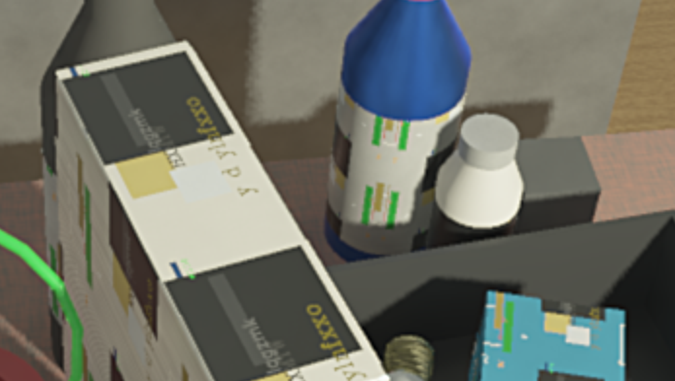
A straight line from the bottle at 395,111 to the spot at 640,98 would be 164.2cm long.
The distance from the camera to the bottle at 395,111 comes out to 94.2cm.
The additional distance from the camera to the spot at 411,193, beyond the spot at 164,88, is 30.2cm.
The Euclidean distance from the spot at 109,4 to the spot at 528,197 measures 32.5cm.
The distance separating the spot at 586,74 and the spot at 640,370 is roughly 31.6cm.
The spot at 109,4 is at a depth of 78.9cm.
